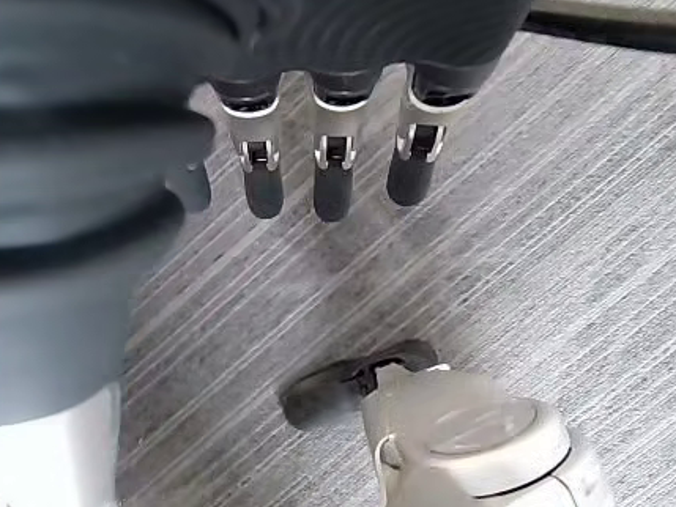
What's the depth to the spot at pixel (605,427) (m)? about 0.614 m
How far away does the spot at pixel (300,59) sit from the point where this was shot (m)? about 0.077 m
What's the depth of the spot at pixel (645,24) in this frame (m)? about 0.119 m
